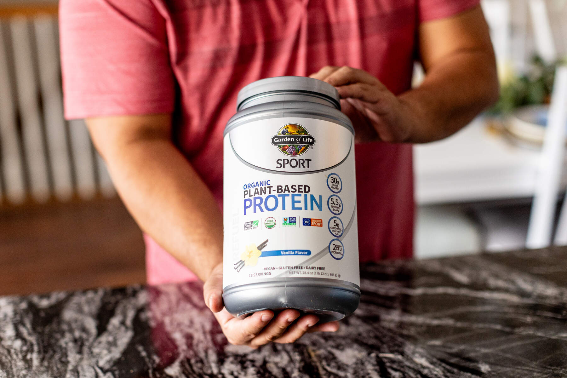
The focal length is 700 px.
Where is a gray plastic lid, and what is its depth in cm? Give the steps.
Position in the image: (289, 87)
Opposite edges: (238, 92), (336, 89)
Size in the image = sqrt((336 - 238)^2 + (92 - 89)^2) = 98 px
Actual size ≈ 11.1 cm
Depth = focal length * actual size / size in the image = 700 * 11.1 / 98 = 79.3 cm
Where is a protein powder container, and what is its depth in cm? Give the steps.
Position in the image: (291, 200)
Opposite edges: (286, 76), (294, 307)
Size in the image = sqrt((294 - 286)^2 + (307 - 76)^2) = 231 px
Actual size ≈ 25.6 cm
Depth = focal length * actual size / size in the image = 700 * 25.6 / 231 = 77.6 cm
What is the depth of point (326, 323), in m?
0.861
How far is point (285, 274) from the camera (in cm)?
75.3
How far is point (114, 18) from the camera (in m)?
1.031
